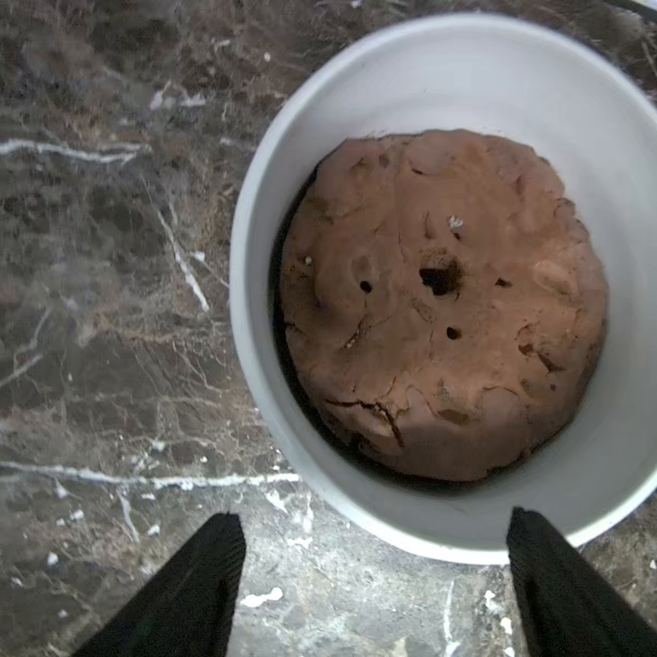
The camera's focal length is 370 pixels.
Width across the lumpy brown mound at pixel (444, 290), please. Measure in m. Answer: 0.163 metres
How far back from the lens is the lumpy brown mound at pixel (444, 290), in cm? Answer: 18.2 centimetres
